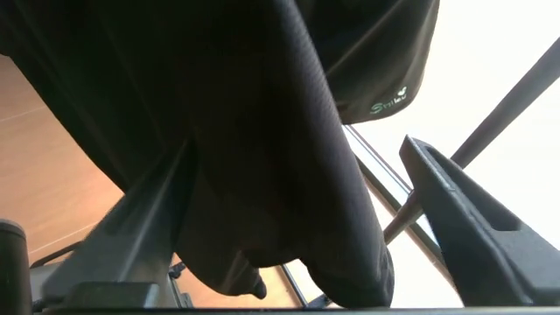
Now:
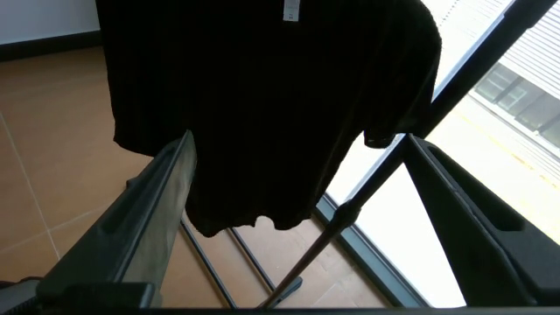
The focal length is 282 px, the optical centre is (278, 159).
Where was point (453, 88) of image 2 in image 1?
out of view
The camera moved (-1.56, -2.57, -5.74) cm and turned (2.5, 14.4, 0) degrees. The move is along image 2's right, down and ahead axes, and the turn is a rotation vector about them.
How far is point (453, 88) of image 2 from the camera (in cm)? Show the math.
Same point in image 1: out of view, so can't triangulate
Depth: about 38.0 cm
